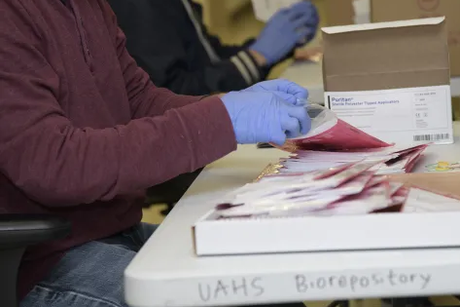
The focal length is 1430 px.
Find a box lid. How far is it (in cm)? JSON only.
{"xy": [386, 56], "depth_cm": 242.7}
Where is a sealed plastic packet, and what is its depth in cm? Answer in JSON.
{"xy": [331, 134], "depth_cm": 220.8}
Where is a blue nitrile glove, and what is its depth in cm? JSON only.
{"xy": [265, 117], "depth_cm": 211.8}
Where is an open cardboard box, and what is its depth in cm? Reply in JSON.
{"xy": [391, 222], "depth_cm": 180.7}
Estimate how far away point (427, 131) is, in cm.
242.0
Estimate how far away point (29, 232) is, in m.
1.99
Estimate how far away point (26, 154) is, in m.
2.04
